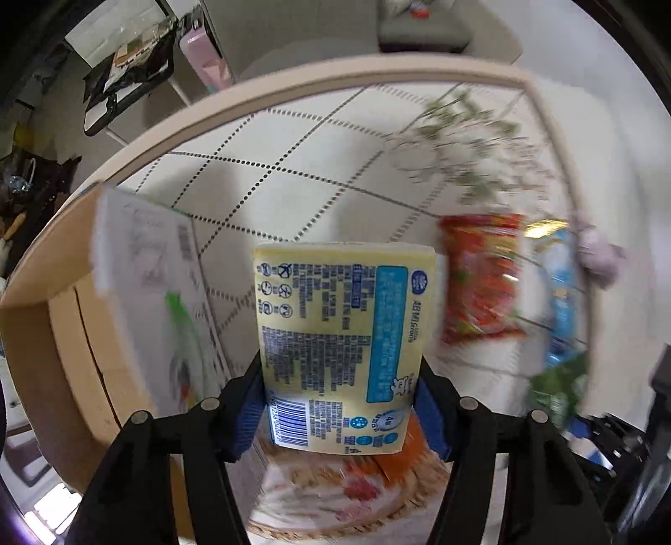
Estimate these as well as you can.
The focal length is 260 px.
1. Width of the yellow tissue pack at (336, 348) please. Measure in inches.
Probably around 2.4 inches.
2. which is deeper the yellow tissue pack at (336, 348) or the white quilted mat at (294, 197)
Looks like the white quilted mat.
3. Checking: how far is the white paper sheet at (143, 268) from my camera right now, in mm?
116 millimetres or so.
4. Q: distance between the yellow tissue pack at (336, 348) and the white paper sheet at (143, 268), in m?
0.118 metres
